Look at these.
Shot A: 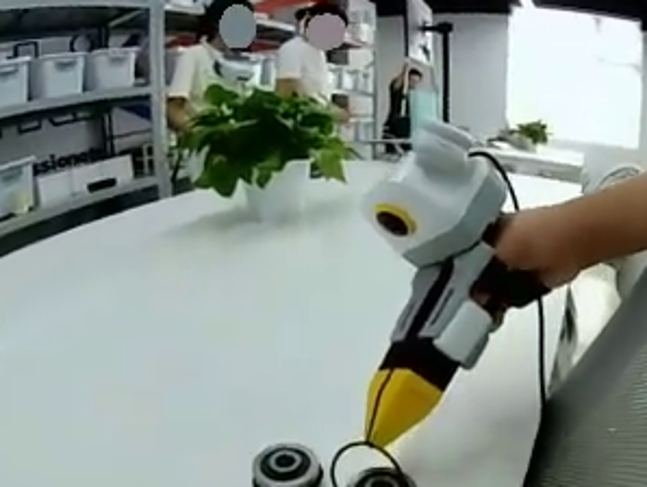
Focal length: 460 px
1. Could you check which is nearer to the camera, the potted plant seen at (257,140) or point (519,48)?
the potted plant seen at (257,140)
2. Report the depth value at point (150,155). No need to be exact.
10 feet
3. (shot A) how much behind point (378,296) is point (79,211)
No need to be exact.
7 feet
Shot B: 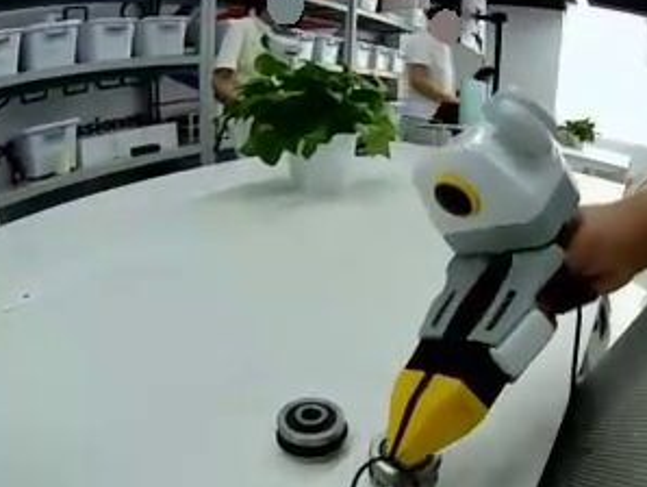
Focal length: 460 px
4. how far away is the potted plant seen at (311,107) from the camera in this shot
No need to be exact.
3 feet
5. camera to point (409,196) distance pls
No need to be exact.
3 feet
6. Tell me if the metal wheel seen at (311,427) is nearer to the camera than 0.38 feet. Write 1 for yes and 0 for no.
0
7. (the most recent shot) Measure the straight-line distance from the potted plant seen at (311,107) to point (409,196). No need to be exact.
1 foot
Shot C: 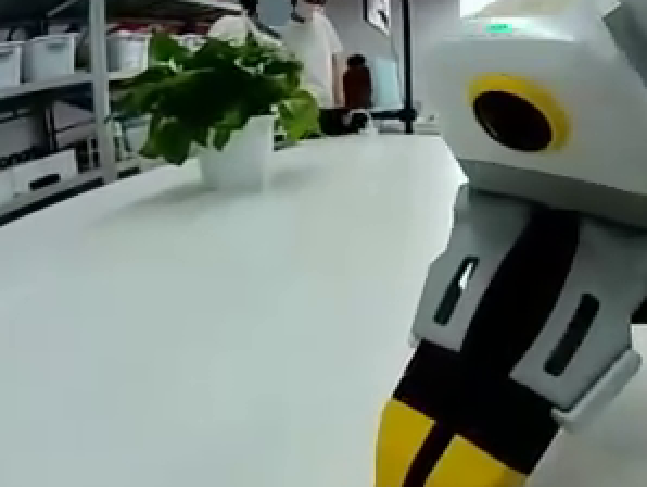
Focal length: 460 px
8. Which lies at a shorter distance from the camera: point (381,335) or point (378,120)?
point (381,335)
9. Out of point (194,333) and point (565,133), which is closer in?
point (565,133)
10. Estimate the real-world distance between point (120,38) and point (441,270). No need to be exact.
9 feet
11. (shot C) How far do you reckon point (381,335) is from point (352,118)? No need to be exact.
6 feet
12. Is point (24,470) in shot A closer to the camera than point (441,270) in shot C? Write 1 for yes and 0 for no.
0
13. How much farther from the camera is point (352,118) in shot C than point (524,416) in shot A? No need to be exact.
5 feet
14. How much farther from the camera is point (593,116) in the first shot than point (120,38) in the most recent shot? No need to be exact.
8 feet
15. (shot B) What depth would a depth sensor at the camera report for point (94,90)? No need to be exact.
8 feet
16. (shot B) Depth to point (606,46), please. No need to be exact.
15 feet
